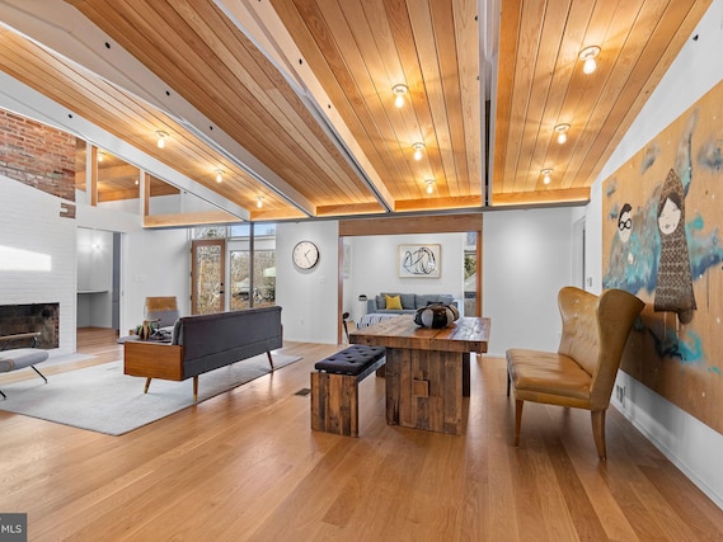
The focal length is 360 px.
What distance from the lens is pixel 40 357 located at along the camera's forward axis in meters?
3.45

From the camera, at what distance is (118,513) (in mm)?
1672

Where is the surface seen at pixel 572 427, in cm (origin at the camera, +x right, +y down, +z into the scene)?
(166, 124, 290)

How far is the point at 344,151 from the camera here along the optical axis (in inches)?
131

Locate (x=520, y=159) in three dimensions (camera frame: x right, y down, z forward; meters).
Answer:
(1.69, -1.20, 3.91)

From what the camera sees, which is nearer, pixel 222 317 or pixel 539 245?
pixel 222 317

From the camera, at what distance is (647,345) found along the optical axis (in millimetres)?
2655

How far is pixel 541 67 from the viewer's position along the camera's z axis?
2344mm

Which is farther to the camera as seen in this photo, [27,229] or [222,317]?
[27,229]

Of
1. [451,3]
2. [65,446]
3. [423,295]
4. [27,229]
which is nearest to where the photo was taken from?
[451,3]

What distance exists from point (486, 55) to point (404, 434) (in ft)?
8.51

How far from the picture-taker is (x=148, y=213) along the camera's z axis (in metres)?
7.02

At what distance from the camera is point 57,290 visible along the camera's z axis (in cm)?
514

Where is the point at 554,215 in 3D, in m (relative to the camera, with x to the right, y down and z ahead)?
(2.84, -0.82, 5.40)

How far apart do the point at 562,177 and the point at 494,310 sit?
2.14 metres

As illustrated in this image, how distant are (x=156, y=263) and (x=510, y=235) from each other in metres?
6.77

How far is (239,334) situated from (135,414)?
47.6 inches

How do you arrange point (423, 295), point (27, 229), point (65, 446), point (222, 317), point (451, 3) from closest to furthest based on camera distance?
point (451, 3)
point (65, 446)
point (222, 317)
point (27, 229)
point (423, 295)

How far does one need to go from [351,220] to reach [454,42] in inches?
169

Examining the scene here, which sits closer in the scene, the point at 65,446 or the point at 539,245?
the point at 65,446

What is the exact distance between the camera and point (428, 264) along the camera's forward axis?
8733 millimetres

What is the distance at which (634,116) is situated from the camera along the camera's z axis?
2.93m

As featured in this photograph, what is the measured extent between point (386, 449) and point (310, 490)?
673 mm
